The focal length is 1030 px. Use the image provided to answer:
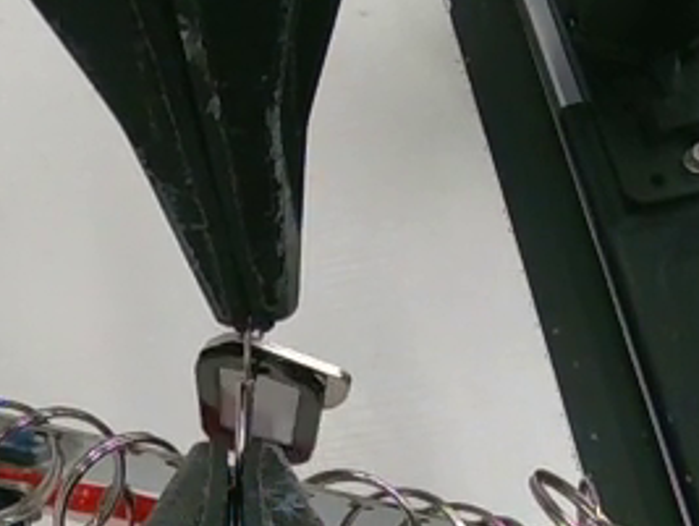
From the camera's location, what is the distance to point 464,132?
1.612ft

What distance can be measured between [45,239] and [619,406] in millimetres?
267

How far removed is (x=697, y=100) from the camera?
1.545 feet

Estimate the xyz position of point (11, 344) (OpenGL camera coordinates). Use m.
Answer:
(-0.153, -0.036, -0.451)

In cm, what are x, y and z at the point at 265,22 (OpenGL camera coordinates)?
(-1.0, 2.7, -11.7)

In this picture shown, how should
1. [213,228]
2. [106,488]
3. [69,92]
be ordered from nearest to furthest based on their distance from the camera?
1. [213,228]
2. [106,488]
3. [69,92]

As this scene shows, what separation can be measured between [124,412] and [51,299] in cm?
6.9

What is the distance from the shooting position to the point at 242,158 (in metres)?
0.131

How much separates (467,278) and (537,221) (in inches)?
1.73

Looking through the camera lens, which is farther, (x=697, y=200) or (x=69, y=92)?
(x=69, y=92)

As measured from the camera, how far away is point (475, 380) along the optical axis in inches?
16.88

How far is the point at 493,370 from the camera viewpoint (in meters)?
0.430

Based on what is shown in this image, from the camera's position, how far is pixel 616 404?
42.2cm

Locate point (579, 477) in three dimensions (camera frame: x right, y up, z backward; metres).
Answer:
(0.089, -0.084, -0.405)

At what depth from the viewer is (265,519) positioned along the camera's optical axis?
109mm

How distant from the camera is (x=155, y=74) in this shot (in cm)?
12.2

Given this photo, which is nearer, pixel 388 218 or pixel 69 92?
pixel 388 218

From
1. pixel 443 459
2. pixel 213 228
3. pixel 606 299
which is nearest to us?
pixel 213 228

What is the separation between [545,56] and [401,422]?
0.646ft

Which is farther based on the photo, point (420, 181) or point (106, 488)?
point (420, 181)

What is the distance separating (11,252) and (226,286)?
357 mm

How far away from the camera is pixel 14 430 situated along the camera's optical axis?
157 mm

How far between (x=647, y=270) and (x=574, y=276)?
0.097ft
